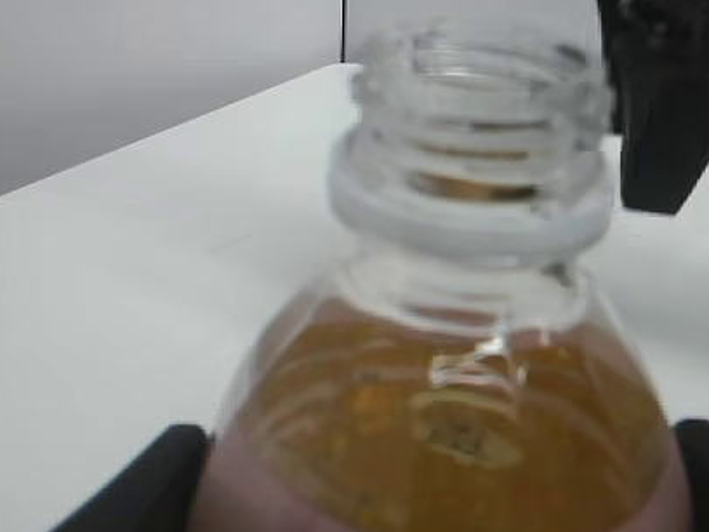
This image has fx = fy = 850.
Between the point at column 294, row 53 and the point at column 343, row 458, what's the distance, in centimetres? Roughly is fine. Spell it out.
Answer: seventy centimetres
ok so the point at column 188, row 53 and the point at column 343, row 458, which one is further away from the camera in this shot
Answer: the point at column 188, row 53
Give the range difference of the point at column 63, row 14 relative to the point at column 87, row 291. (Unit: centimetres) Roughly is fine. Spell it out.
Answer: fourteen centimetres
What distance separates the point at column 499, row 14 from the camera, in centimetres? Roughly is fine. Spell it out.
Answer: sixty-nine centimetres
